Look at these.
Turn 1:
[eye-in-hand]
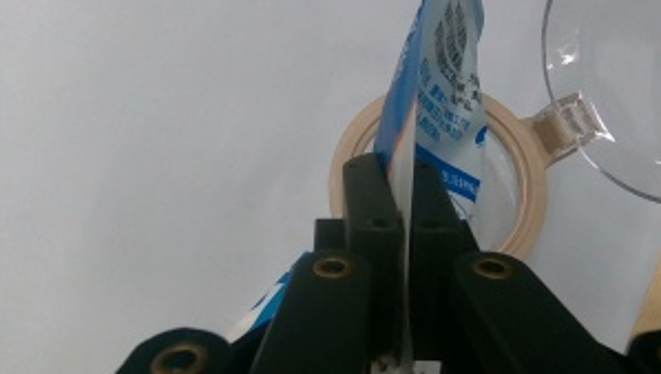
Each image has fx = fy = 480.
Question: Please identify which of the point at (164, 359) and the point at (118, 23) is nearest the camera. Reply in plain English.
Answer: Weighing the point at (164, 359) against the point at (118, 23) for camera distance, the nearer is the point at (164, 359).

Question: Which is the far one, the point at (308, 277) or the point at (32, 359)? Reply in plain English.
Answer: Depth comparison of the point at (308, 277) and the point at (32, 359): the farther is the point at (32, 359).

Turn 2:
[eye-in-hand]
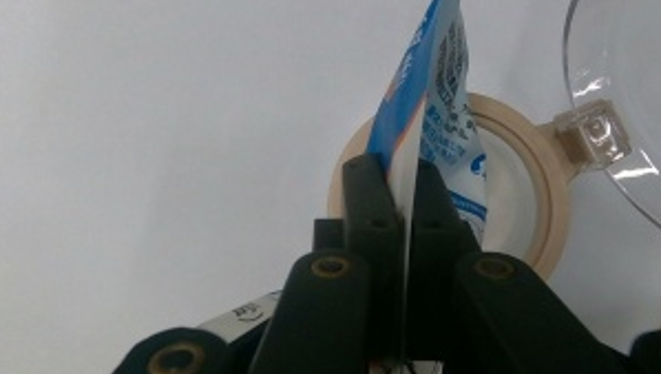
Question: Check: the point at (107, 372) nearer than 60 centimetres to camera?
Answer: yes

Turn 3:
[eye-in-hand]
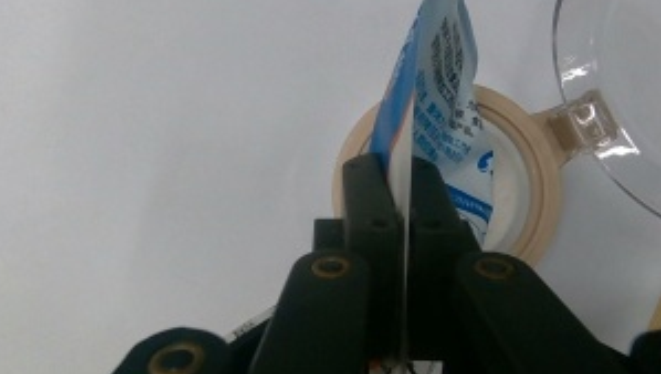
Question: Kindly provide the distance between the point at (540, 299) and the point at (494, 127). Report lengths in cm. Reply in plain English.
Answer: The straight-line distance between the point at (540, 299) and the point at (494, 127) is 10.7 centimetres.

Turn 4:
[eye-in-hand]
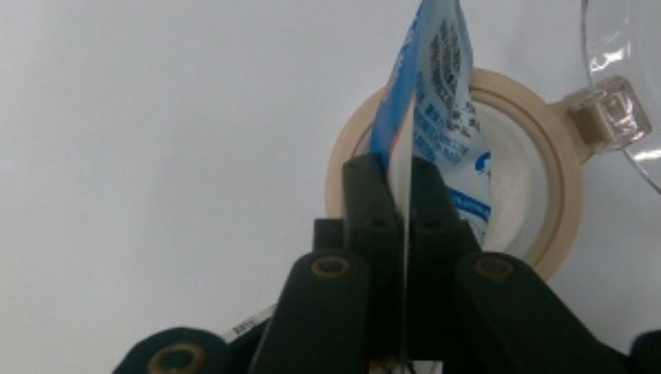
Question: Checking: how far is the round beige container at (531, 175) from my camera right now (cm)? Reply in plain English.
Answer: The scene depth at the round beige container at (531, 175) is 14.6 centimetres.

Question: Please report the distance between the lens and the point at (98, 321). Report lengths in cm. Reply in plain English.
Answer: Along the camera's viewing axis, the point at (98, 321) is 26.4 centimetres out.

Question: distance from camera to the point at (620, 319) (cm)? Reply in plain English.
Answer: The z-distance from the camera to the point at (620, 319) is 23.3 centimetres.

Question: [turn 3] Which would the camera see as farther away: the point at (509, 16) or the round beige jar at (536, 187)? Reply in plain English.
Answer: Between the point at (509, 16) and the round beige jar at (536, 187), the greater distance from the camera belongs to the point at (509, 16).

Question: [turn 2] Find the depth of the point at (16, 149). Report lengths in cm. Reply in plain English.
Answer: Looking through the camera, the point at (16, 149) is about 27.7 centimetres away.

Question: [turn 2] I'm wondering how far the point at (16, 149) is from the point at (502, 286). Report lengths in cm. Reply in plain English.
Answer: Taking depth into account, the point at (502, 286) and the point at (16, 149) are 29.0 centimetres apart.

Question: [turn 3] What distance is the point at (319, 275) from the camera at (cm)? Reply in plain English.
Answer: The depth of the point at (319, 275) is 7.7 centimetres.

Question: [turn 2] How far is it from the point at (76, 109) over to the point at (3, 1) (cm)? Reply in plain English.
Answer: In the real scene, the point at (76, 109) and the point at (3, 1) are separated by 7.3 centimetres, point to point.

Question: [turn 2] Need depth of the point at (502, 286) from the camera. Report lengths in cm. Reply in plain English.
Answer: The depth of the point at (502, 286) is 7.2 centimetres.

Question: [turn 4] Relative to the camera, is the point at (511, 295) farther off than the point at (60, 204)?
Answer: no

